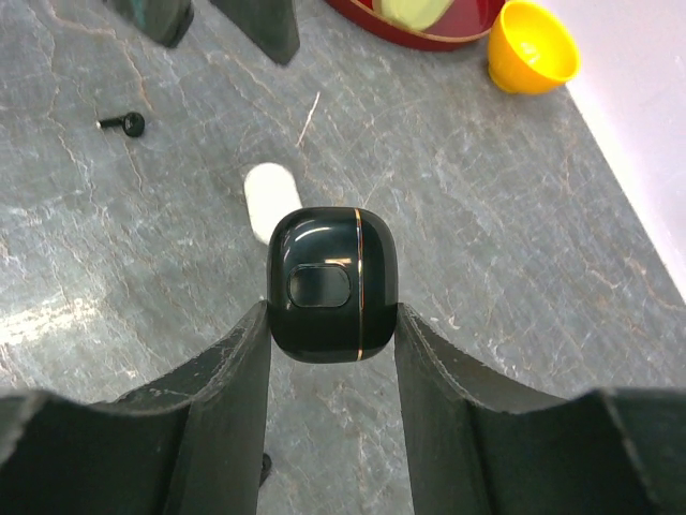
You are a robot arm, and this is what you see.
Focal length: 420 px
> need width of the glossy black charging case
Give it in inches. Format: JSON
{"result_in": 1.7}
> quick check: the tiny black earbud at (x=132, y=120) or the glossy black charging case closer to cam? Format: JSON
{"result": "glossy black charging case"}
> What is the true 3D distance from the tiny black earbud at (x=132, y=120) to the glossy black charging case at (x=332, y=267) in inches? Format: JSON
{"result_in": 9.9}
